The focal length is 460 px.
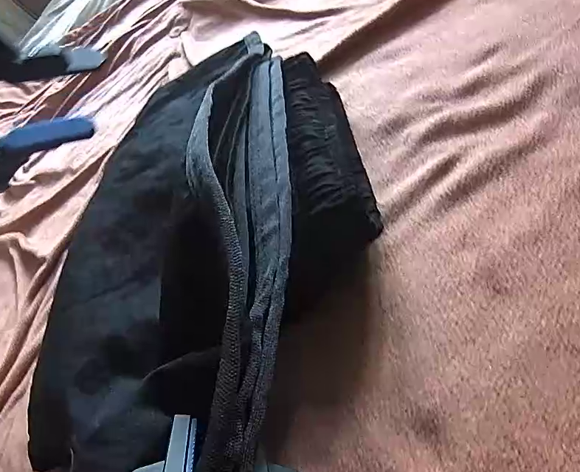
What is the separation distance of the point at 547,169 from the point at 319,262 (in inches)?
3.89

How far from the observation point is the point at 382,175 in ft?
0.679

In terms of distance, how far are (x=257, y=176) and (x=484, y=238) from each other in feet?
0.271

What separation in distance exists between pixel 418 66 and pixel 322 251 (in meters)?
0.136

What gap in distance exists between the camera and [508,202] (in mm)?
156

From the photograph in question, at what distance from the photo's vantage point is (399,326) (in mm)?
147

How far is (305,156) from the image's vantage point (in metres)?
0.184

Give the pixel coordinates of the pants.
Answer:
(234,228)

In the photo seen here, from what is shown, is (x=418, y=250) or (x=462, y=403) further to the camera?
(x=418, y=250)

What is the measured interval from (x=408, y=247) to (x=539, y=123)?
0.275 ft

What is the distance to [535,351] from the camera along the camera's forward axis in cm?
11.7

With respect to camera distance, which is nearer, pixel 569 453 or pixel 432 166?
pixel 569 453

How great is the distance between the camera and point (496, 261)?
0.471 ft

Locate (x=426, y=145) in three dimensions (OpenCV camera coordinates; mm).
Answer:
(64, -43, 204)

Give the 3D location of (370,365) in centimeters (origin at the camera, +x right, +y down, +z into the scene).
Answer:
(2.7, 4.1, 14.3)

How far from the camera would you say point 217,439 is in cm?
8.9

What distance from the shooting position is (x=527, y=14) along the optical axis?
22.1 centimetres

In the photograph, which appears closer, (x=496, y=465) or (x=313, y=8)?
(x=496, y=465)

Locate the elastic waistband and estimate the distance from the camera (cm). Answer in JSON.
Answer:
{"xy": [330, 162], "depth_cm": 18.1}
